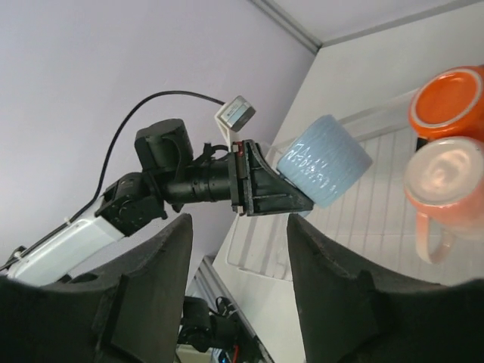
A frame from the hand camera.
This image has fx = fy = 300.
Cutting the photo along a vertical line between the orange cup at (450, 102) and the blue cup at (325, 160), which half, left or right, would the blue cup at (325, 160) end up in?
Options: left | right
=> left
Leave the rightmost of the two items and take the other. Which one gets taken, the blue cup at (325, 160) or the peach-pink cup at (442, 181)?
Options: the blue cup | the peach-pink cup
=> the blue cup
Should a hand pushing the peach-pink cup at (442, 181) toward the gripper rest on its right side, camera's view?
Options: no | yes
=> yes
